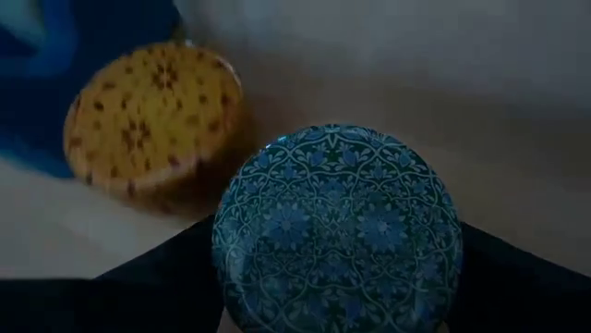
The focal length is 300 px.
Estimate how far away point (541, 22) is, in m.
0.154
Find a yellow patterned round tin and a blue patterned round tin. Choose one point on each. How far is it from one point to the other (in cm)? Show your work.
Yellow patterned round tin: pixel (152, 116), depth ≈ 9.8 cm
Blue patterned round tin: pixel (337, 227), depth ≈ 7.1 cm
Difference across the image ≈ 6.5 cm
Depth difference = 9.8 - 7.1 = 2.7 cm
Distance = √(difference across the image² + depth difference²) = √(6.5² + 2.7²) = 7.0 cm
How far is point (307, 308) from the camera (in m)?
0.067
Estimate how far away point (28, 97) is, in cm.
10.9
